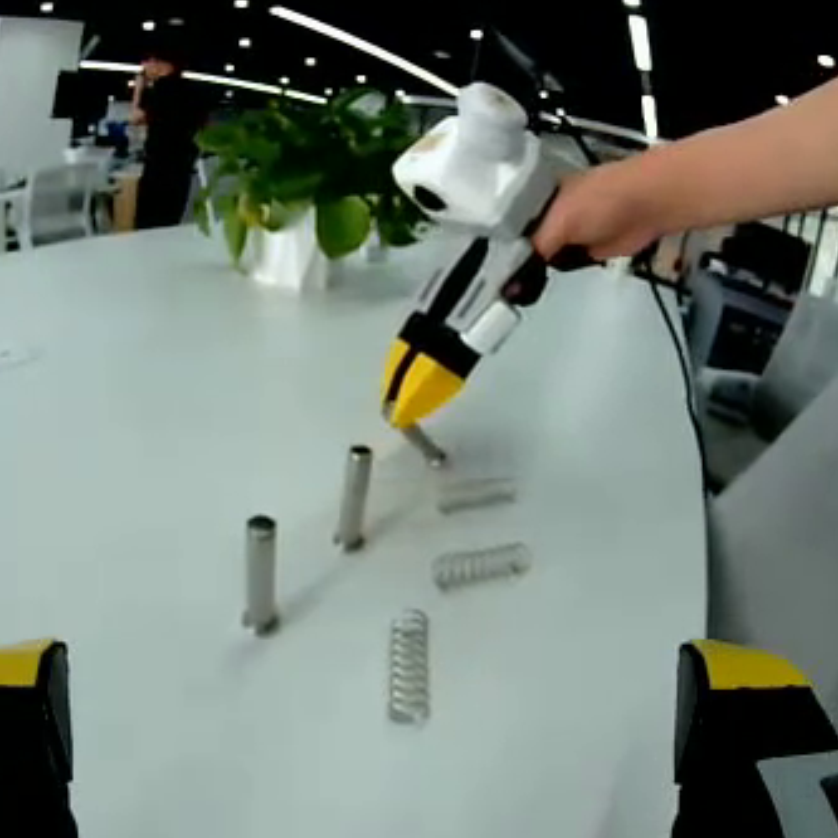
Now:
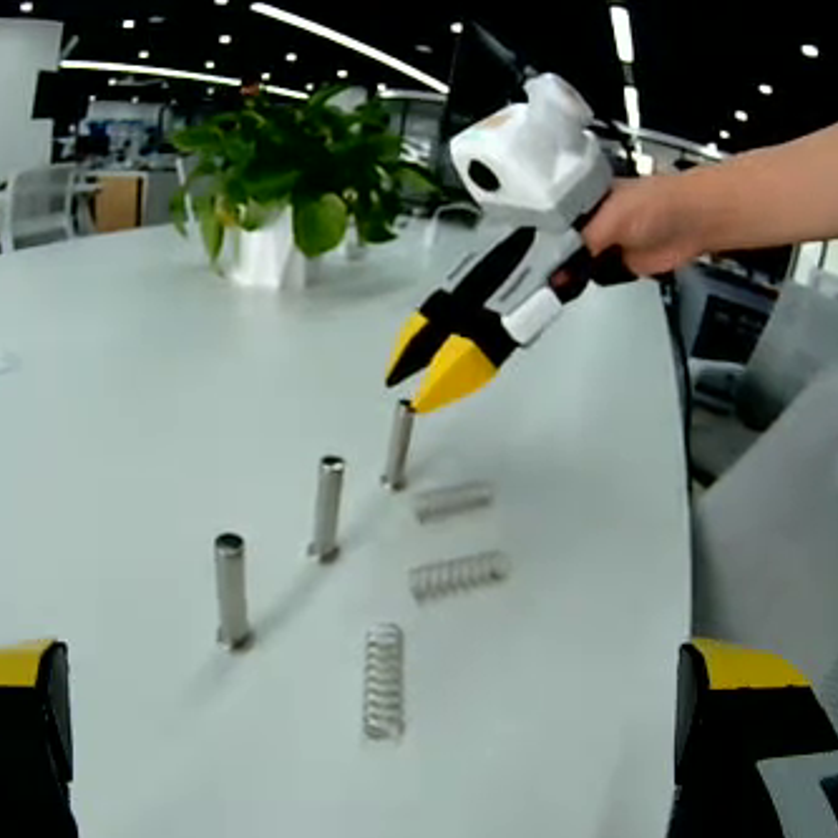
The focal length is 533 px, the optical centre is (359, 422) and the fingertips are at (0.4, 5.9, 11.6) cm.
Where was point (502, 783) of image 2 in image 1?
[521, 769]
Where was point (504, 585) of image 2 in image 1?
[525, 577]
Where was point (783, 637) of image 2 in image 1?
[794, 636]
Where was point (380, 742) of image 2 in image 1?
[404, 726]
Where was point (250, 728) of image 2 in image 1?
[275, 711]
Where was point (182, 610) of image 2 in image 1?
[205, 596]
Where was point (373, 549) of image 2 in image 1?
[399, 540]
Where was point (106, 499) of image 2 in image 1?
[131, 487]
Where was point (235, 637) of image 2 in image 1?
[261, 621]
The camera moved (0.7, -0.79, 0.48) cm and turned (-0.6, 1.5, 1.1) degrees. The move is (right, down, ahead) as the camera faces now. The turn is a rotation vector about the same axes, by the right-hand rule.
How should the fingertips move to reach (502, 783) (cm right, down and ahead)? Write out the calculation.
In image 1: (521, 769)
Lens distortion: too large to triangulate
Estimated depth ≈ 16.6 cm
Right of the camera ≈ 5.5 cm
Down from the camera ≈ 14.0 cm
Offset = (right, down, depth) − fingertips = (5.5, 14.0, 16.6) − (0.4, 5.9, 11.6) = (5.1, 8.1, 5.0) cm
Is that point where the fingertips would close? no
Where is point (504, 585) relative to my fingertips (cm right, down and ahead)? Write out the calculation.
In image 1: (525, 577)
Lens distortion: small
Corrected for the turn = (525, 577) rotated by (0.6, -1.5, -1.1) degrees = (512, 567)
Parallax in y = 567 − 585 = -18 px
Pixels from centre = 567 − 422 = 145 px
Depth = (focal length × move down − pixels from centre × move ahead) / parallax = (533 × (-0.79) − 145 × 0.48) / (-18) = (-421.07 − 69.6) / (-18) = -490.67 / (-18) = 27.3 cm
Right of the camera ≈ 7.9 cm
Down from the camera ≈ 8.8 cm
Offset = (right, down, depth) − fingertips = (7.9, 8.8, 27.3) − (0.4, 5.9, 11.6) = (7.5, 2.9, 15.7) cm
Is that point where the fingertips would close? no
